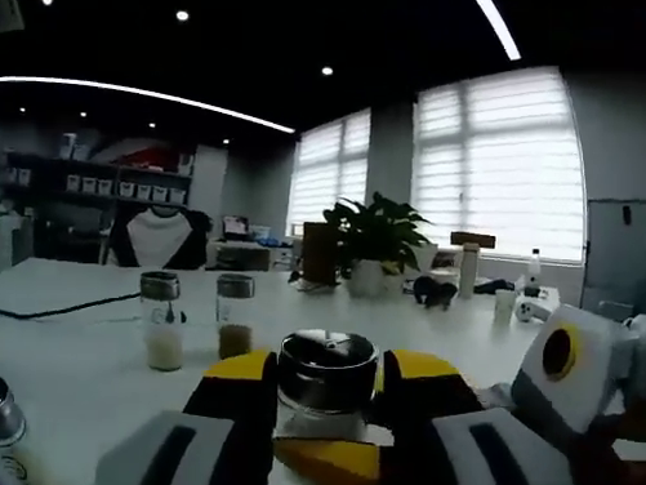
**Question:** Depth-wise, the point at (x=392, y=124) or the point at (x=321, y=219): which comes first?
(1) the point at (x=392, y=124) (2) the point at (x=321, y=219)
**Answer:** 1

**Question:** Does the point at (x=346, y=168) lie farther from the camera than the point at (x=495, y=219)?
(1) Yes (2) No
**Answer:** 1

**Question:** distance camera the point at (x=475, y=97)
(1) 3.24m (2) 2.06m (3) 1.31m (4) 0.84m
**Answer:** 2

